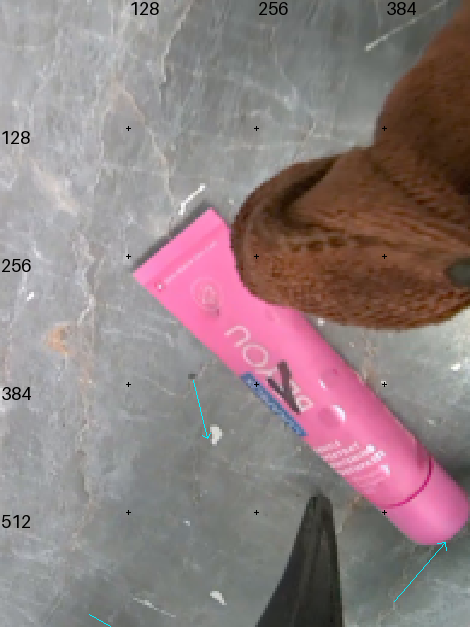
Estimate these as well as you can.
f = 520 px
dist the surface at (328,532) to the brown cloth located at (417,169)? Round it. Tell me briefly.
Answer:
About 20 cm apart.
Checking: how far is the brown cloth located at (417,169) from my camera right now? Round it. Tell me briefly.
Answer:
About 8 cm from the camera.
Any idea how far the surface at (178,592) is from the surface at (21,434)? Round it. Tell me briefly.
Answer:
My estimate is 13 cm.
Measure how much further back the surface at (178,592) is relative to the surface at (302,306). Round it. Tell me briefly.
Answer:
by 22 cm
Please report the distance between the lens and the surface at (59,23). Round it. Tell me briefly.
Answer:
17 cm or so.
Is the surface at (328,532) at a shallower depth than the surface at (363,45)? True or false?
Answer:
false
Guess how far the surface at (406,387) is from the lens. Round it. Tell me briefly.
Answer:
Estimated at 22 cm.
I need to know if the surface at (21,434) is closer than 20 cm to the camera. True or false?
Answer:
false
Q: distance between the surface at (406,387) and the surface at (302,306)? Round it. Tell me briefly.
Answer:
Around 14 cm, point to point.
